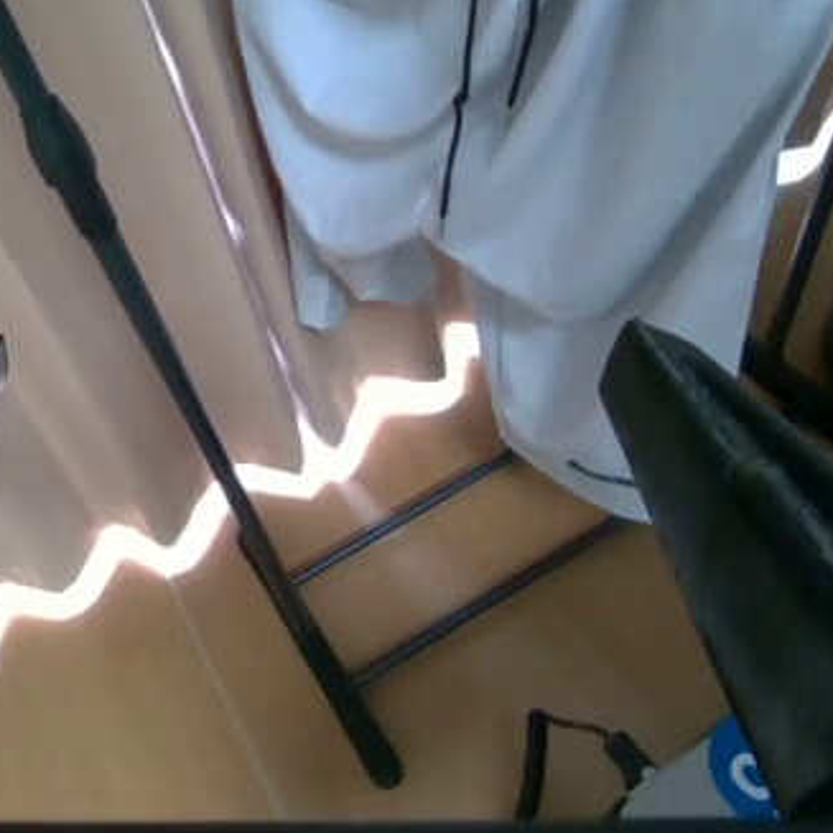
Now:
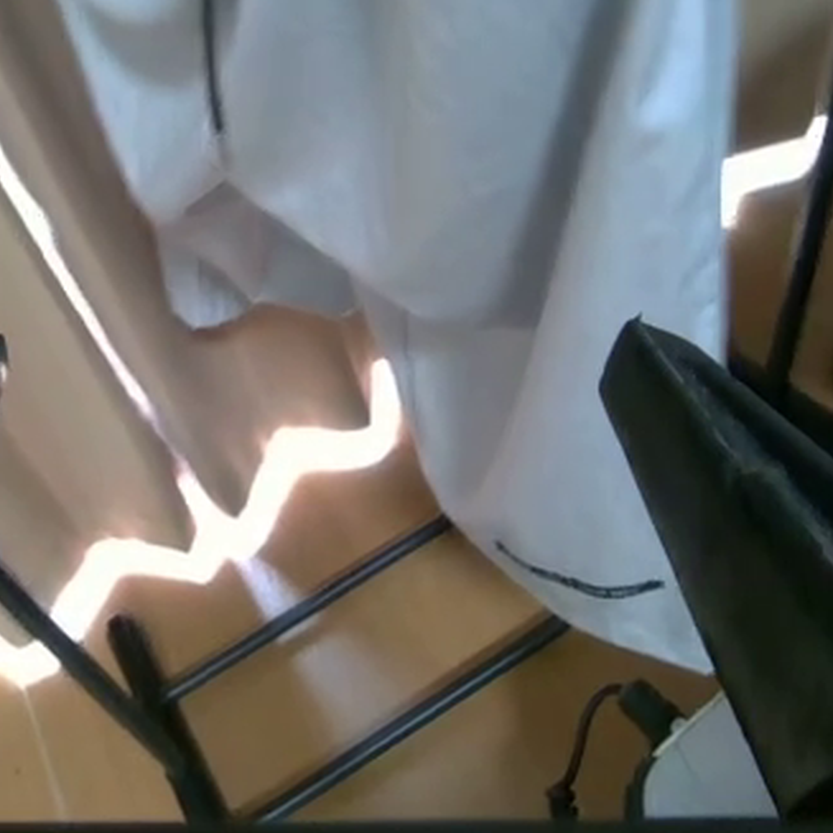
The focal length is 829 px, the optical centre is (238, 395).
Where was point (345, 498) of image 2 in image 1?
[420, 435]
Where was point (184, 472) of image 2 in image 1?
[301, 413]
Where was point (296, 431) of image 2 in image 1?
[383, 382]
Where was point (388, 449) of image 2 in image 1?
[457, 398]
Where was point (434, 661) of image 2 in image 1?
[497, 561]
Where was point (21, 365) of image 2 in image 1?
[201, 330]
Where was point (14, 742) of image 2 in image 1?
[165, 617]
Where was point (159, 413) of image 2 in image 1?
[290, 367]
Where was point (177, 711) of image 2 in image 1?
[297, 595]
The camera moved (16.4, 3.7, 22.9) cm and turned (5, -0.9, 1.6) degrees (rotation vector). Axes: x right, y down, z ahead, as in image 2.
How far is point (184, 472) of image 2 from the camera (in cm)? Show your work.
Same point in image 1: (301, 413)
Lens distortion: small
Without the rotation = (301, 413) rotated by (-5, 0.9, -1.6) degrees = (316, 484)
Disparity in x = 316 - 184 = 132 px
Pixels from centre = 316 - 238 = 78 px
Depth = (focal length * move right - pixels from centre * move ahead) / disparity = (829 * 16.4 - 78 * 22.9) / 132 = (13595.6 - 1786.2) / 132 = 11809.4 / 132 = 89.5 cm
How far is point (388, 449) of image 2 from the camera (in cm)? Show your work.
Same point in image 1: (457, 398)
Lens distortion: small
Without the rotation = (457, 398) rotated by (-5, 0.9, -1.6) degrees = (473, 464)
Disparity in x = 473 - 388 = 85 px
Pixels from centre = 473 - 238 = 235 px
Depth = (focal length * move right - pixels from centre * move ahead) / disparity = (829 * 16.4 - 235 * 22.9) / 85 = (13595.6 - 5381.5) / 85 = 8214.1 / 85 = 96.6 cm
